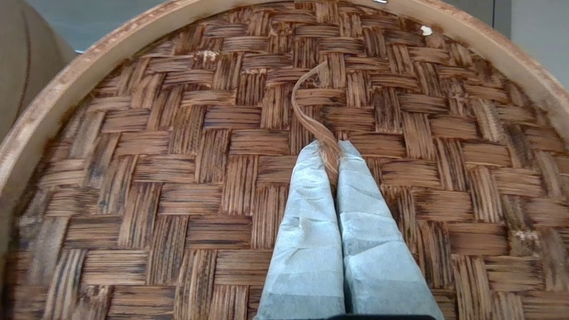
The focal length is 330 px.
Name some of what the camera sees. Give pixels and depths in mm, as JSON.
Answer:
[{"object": "thin bamboo strip handle", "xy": [321, 132], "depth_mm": 141}, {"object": "lid", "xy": [177, 178], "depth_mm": 138}]

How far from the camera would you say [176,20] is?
17.2cm

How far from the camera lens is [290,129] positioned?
0.144 meters

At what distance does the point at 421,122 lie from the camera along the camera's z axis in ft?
0.500

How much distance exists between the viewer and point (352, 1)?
0.580 feet

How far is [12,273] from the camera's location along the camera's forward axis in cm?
12.9

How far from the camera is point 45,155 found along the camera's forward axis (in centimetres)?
14.8

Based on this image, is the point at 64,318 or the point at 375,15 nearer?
the point at 64,318

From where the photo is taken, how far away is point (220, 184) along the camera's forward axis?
13.5 cm

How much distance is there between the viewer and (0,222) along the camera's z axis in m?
0.134

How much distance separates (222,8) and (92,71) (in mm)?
72

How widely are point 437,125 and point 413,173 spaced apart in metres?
0.029

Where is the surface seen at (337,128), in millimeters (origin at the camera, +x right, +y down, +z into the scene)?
(24, -14, 147)

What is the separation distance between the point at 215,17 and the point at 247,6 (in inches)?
0.73

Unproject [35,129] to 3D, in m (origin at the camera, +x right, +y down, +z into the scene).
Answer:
(-0.106, -0.013, 0.145)
